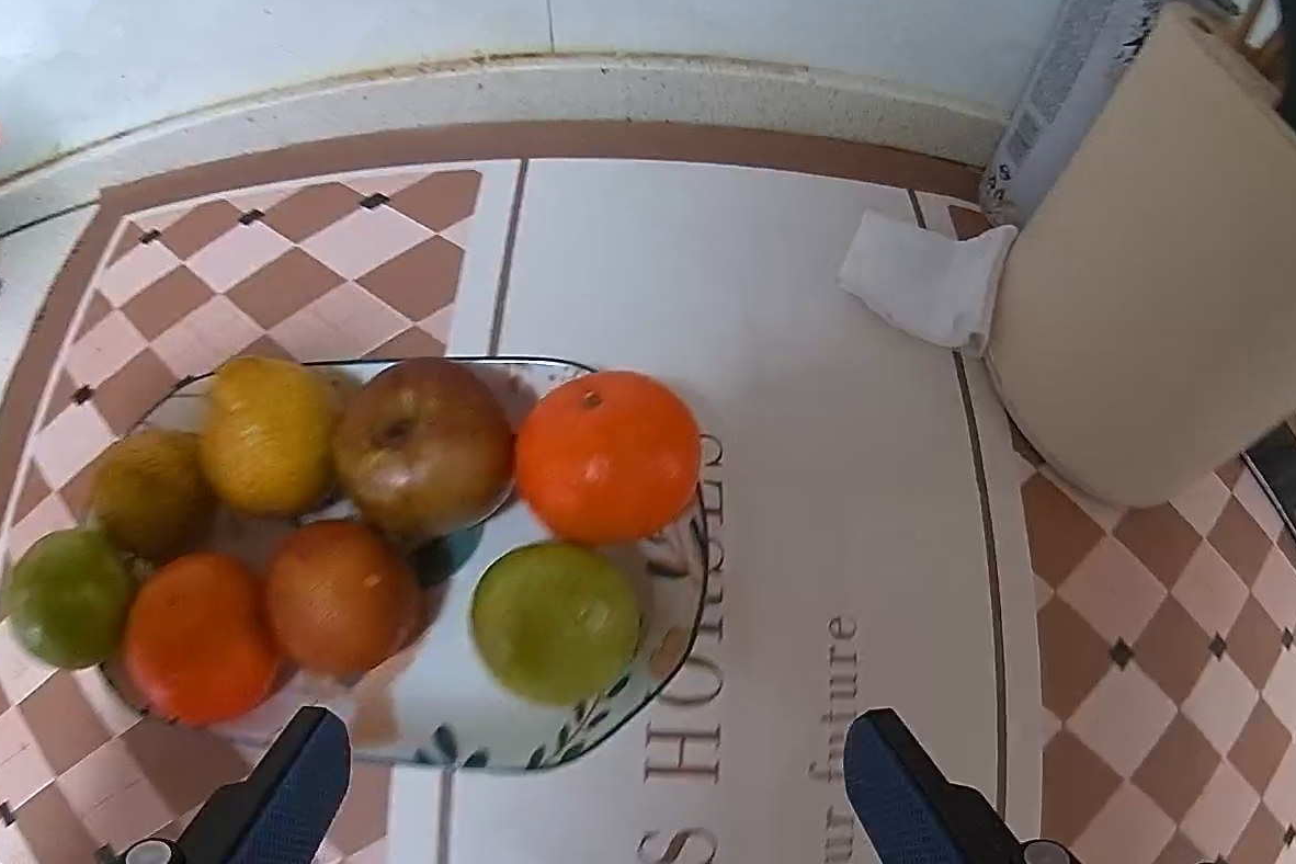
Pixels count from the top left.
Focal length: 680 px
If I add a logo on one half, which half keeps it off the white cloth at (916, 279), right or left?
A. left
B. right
A
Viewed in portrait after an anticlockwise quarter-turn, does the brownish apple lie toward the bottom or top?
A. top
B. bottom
B
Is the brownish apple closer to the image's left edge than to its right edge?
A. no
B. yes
B
